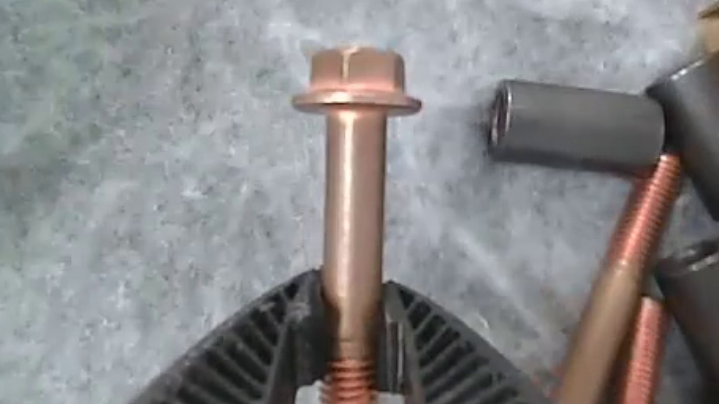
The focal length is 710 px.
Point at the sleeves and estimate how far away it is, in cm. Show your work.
Location: (575, 127)
Opposite edges: (488, 119), (664, 139)
Span in pixels = √((664 - 488)² + (139 - 119)²) = 177 px
True span ≈ 4.0 cm
Depth = focal length · true span / span in pixels = 710 · 4.0 / 177 = 16.0 cm
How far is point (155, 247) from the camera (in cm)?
16.2
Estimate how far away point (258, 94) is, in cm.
16.7
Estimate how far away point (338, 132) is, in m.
0.123
